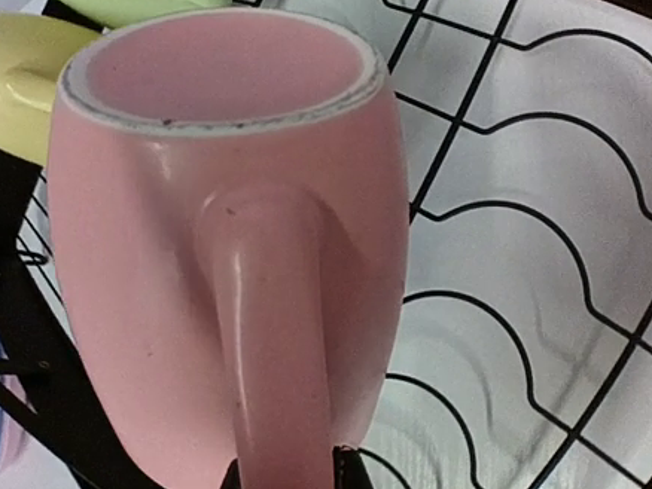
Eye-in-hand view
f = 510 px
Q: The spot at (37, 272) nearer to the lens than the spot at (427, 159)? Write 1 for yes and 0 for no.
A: 0
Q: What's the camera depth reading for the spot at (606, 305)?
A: 0.149 m
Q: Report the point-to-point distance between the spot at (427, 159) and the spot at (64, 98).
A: 0.144 m
